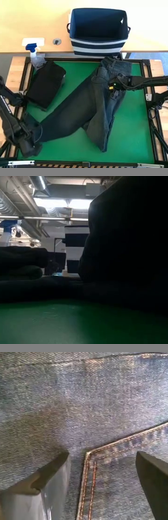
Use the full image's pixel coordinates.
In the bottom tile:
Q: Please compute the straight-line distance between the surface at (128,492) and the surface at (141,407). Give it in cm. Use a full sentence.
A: Measured in 3D, the distance from the surface at (128,492) to the surface at (141,407) is 7.0 centimeters.
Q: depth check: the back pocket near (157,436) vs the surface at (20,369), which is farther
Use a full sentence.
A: In terms of distance to the camera, between the back pocket near (157,436) and the surface at (20,369) the larger belongs to the back pocket near (157,436).
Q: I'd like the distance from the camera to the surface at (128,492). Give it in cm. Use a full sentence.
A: Measured from the camera, the surface at (128,492) is 12.3 centimeters away.
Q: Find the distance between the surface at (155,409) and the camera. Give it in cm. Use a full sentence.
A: The distance between the lens and the surface at (155,409) is 11.9 centimeters.
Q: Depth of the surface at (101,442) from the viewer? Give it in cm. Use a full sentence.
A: The z-distance from the camera to the surface at (101,442) is 11.6 centimeters.
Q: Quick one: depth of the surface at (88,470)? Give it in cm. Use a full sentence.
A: The estimated depth of the surface at (88,470) from the camera is 11.7 centimeters.
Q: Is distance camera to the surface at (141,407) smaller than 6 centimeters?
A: no
